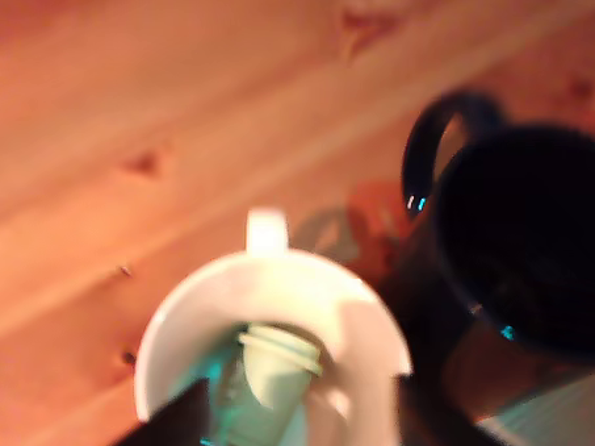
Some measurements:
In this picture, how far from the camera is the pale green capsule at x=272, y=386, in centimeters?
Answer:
22.0 cm
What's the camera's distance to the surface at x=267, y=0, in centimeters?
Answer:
34.7 cm
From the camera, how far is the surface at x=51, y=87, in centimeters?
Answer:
30.6 cm
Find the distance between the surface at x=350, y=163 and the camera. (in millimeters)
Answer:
306 mm
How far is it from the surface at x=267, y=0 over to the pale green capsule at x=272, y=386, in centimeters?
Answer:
22.6 cm
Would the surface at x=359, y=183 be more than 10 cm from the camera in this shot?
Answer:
Yes
